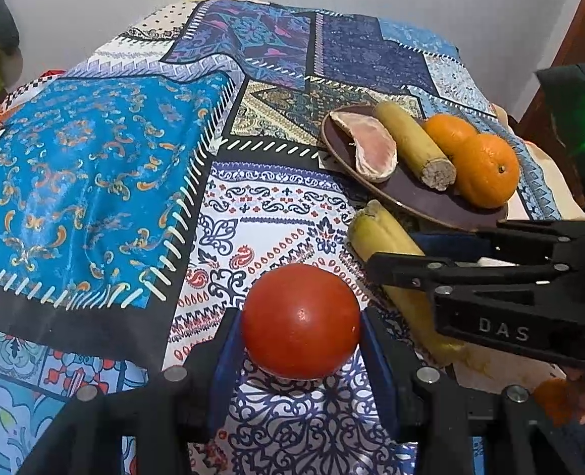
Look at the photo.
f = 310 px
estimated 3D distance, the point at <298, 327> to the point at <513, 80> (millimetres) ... 2311
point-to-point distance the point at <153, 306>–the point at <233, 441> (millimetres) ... 73
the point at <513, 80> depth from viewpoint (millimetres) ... 1507
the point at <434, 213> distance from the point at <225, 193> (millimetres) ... 163
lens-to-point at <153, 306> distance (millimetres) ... 138
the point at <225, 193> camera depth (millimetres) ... 220
